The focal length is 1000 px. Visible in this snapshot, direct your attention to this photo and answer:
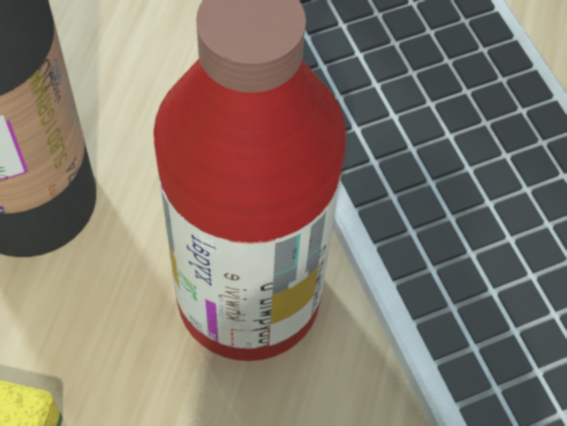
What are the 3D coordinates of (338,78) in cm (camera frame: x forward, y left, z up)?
(46.8, -2.6, 6.3)

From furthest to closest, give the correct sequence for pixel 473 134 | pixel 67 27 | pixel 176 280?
pixel 67 27
pixel 473 134
pixel 176 280

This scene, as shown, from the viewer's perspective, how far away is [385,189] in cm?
44.0

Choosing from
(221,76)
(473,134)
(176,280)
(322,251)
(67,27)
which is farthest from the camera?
(67,27)

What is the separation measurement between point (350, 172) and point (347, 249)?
35 millimetres

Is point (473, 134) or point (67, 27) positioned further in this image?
point (67, 27)

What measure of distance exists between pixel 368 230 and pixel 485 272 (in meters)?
0.052

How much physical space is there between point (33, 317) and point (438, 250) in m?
0.174

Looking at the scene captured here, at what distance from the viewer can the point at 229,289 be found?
0.357m

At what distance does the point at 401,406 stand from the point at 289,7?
0.196 metres

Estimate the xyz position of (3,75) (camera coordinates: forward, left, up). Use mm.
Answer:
(332, 92, 45)

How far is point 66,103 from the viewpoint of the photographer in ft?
1.244

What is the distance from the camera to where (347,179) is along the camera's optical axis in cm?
44.2

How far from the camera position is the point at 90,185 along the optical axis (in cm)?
43.7

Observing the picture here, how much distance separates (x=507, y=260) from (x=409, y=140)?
72mm

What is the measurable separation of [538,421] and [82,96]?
25.4 cm

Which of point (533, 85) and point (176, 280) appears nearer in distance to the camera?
point (176, 280)

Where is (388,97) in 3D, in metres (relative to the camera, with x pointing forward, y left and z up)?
(0.464, -0.049, 0.054)

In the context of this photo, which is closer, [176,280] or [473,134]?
[176,280]

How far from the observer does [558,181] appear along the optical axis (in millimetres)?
445

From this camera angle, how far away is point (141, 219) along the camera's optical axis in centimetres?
44.8

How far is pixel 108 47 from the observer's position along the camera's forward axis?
494mm

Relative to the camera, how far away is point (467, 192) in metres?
0.441
